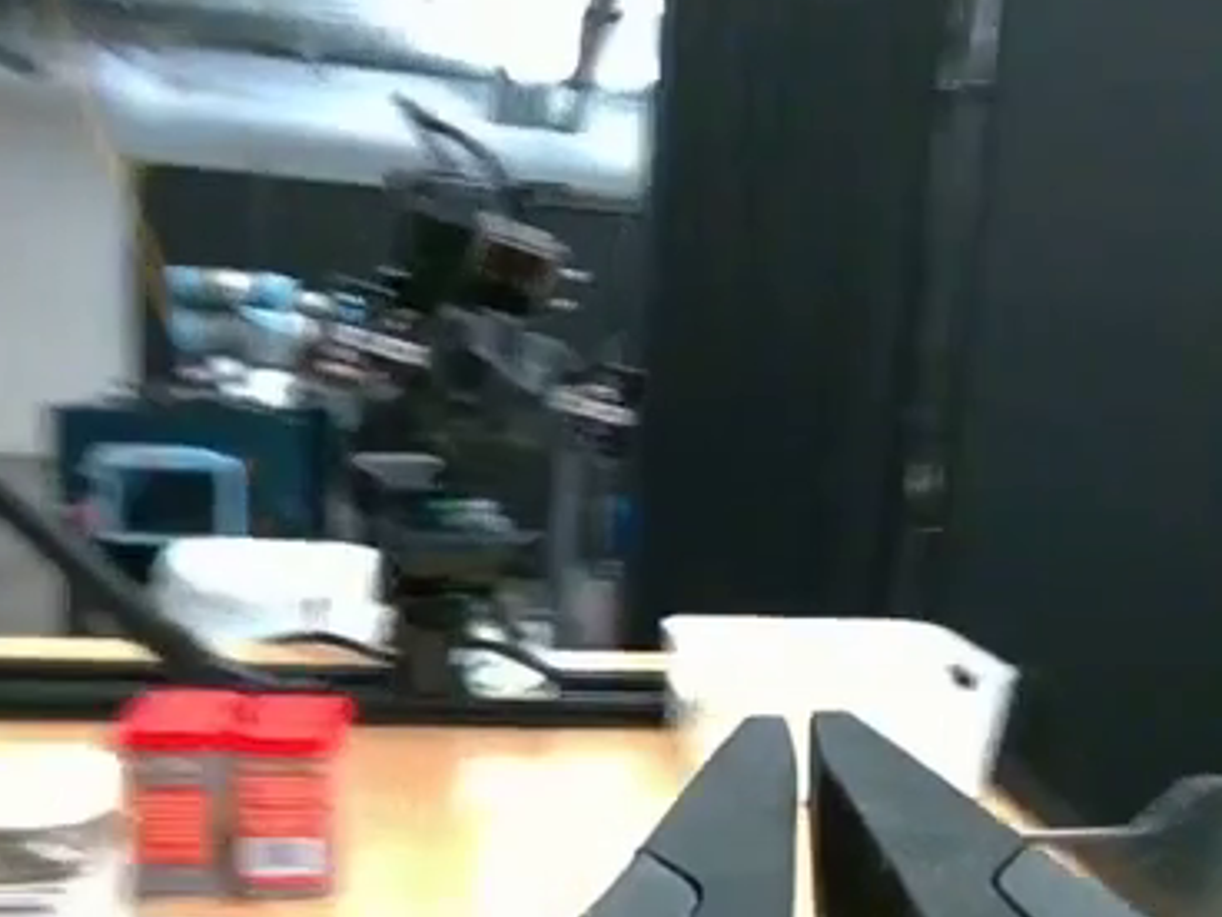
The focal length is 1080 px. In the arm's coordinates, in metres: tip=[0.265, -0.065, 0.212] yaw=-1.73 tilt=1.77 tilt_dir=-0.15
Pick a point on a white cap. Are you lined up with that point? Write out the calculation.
White cap: at (31, 785)
Where the gripper would land if lowered vertically: below the picture
Gap right in the picture: about -0.223 m
Gap up in the picture: about 0.238 m
Picture right, in the arm's axes = (cos(yaw), sin(yaw)) = (cos(-1.73), sin(-1.73)) = (-0.159, -0.987)
Picture up, in the arm's axes = (-sin(yaw), cos(yaw)) = (0.987, -0.159)
Move = gap right * picture right + gap up * picture up = -0.223 * (-0.159, -0.987) + 0.238 * (0.987, -0.159) = (0.270, 0.182) m
Goal = tip + move = (0.265, -0.065) + (0.270, 0.182) = (0.535, 0.117) m
Distance to move = sqrt(0.270^2 + 0.182^2) = 0.326 m
Lined up (within 0.02 m)? 0.326 >= 0.02, so no
